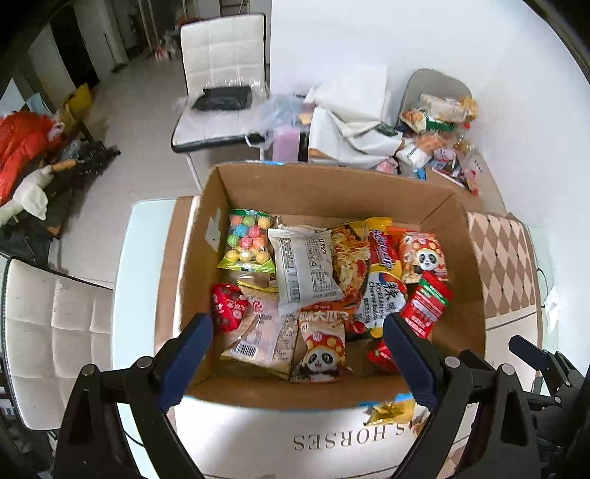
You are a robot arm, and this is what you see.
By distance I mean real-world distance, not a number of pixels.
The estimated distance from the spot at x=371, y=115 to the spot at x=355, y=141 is 5.3 in.
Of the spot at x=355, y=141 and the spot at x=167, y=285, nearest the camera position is the spot at x=167, y=285.
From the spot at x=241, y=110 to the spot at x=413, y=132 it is 29.2 in.
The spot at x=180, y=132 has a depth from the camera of 30.3 in.
